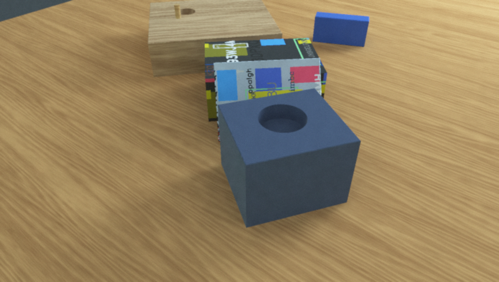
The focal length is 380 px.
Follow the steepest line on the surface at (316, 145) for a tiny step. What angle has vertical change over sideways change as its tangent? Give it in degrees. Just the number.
0
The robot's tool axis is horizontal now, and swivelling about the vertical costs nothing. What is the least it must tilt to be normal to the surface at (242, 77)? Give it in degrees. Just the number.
34
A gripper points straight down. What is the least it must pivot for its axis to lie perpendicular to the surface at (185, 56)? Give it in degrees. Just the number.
90
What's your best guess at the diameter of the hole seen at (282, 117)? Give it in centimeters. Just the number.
3.8
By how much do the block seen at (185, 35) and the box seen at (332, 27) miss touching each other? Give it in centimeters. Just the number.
6.3
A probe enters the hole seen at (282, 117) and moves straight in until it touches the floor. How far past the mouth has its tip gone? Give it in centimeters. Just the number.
1.4
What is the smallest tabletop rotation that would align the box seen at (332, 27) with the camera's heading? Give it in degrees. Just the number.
75
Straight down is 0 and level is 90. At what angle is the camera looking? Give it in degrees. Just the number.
51
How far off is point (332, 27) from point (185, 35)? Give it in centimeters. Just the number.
20.8
